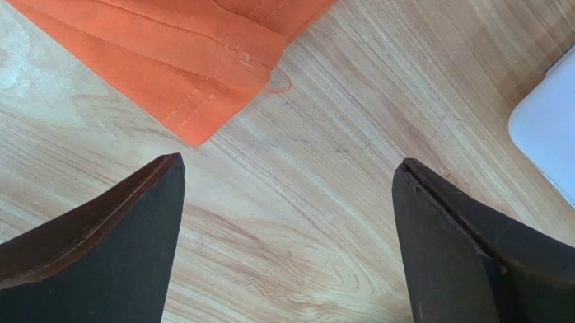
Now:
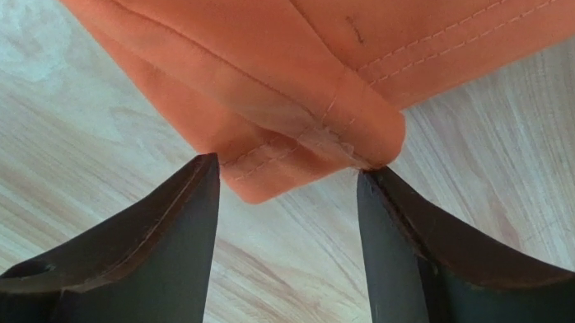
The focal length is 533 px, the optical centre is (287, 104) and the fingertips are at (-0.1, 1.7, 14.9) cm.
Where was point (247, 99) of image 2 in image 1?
[171, 46]
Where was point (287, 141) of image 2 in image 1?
[211, 82]
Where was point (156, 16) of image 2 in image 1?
out of view
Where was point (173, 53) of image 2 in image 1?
[107, 20]
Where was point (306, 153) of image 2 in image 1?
[227, 91]
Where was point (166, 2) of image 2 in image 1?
out of view
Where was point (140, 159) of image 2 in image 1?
[104, 139]
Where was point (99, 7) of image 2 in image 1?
out of view
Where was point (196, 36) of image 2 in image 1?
[121, 3]
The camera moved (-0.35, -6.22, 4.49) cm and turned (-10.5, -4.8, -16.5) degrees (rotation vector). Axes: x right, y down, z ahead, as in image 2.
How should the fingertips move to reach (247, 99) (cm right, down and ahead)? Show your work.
Same point in image 1: (171, 46)
Lens distortion: small
With the camera's turn undone = (171, 46) rotated by (10.5, 4.8, 16.5) degrees = (249, -79)
Disparity in y = -79 − 99 = -178 px
Pixels from centre = -79 − 104 = -183 px
Depth = (focal length × move down − pixels from centre × move ahead) / disparity = (533 × (-6.22) − (-183) × 4.49) / (-178) = (-3315.26 − (-821.67)) / (-178) = -2493.59 / (-178) = 14.0 cm
Right of the camera = (x − centre x) × depth / focal length = (247 − 287) × 14.0 / 533 = -1.1 cm
Down from the camera = (y − centre y) × depth / focal length = (99 − 104) × 14.0 / 533 = -0.1 cm
From the fingertips = (right, down, depth) − fingertips = (-1.1, -0.1, 14.0) − (-0.1, 1.7, 14.9) = (-1.0, -1.8, -0.9) cm
Would the fingertips close on that exact spot? no
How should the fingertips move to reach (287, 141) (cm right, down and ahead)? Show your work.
Same point in image 1: (211, 82)
Lens distortion: small
With the camera's turn undone = (211, 82) rotated by (10.5, 4.8, 16.5) degrees = (278, -31)
Disparity in y = -31 − 141 = -172 px
Pixels from centre = -31 − 104 = -135 px
Depth = (focal length × move down − pixels from centre × move ahead) / disparity = (533 × (-6.22) − (-135) × 4.49) / (-172) = (-3315.26 − (-606.15)) / (-172) = -2709.11 / (-172) = 15.8 cm
Right of the camera = (x − centre x) × depth / focal length = (287 − 287) × 15.8 / 533 = 0.0 cm
Down from the camera = (y − centre y) × depth / focal length = (141 − 104) × 15.8 / 533 = 1.1 cm
From the fingertips = (right, down, depth) − fingertips = (0.0, 1.1, 15.8) − (-0.1, 1.7, 14.9) = (0.1, -0.6, 0.9) cm
Would the fingertips close on that exact spot? maybe
